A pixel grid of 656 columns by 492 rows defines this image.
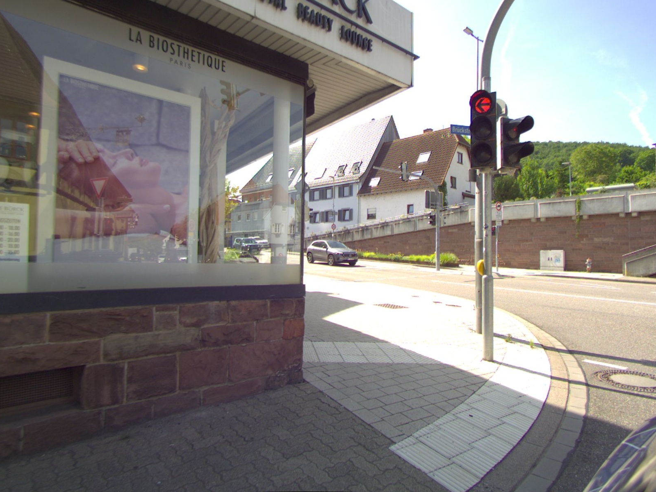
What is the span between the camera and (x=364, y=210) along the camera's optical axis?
4678cm

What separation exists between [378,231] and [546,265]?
15.1 metres

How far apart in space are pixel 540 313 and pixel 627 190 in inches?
834

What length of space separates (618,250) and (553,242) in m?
3.71

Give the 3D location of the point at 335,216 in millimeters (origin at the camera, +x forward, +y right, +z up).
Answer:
(43284, 760, 2986)

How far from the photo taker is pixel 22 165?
3046mm

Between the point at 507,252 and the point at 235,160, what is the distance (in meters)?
27.5

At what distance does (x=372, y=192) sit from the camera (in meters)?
45.2

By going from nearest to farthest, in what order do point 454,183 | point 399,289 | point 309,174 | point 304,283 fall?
point 399,289 < point 304,283 < point 454,183 < point 309,174

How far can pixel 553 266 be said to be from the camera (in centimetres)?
2794

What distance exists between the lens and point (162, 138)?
3727mm

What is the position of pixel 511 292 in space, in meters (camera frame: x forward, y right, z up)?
(13.36, 5.86, -1.44)

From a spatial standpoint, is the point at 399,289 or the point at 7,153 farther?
the point at 399,289

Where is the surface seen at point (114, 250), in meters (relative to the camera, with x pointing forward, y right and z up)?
(3.47, -1.87, -0.04)

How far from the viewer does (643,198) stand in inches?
971

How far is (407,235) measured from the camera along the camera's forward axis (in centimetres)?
3716

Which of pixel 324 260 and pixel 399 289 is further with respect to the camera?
pixel 324 260

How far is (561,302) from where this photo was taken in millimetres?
11245

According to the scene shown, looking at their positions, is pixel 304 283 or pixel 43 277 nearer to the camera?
pixel 43 277

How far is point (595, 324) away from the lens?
26.5 ft

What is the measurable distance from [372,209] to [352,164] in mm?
7426

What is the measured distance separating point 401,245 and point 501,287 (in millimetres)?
22564

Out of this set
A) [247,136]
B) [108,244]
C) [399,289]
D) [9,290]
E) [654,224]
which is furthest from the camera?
[654,224]
